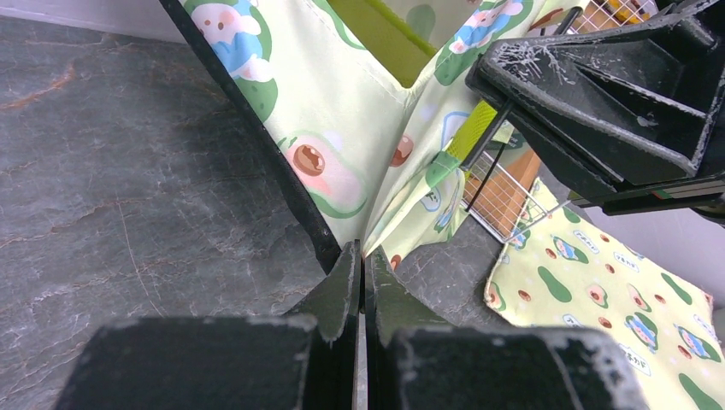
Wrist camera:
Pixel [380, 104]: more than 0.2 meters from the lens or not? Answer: no
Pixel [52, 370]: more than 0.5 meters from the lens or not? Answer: no
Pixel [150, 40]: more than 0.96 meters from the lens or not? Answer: no
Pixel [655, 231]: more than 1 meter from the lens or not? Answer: no
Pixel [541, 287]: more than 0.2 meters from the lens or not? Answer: yes
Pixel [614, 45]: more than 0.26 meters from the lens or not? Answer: no
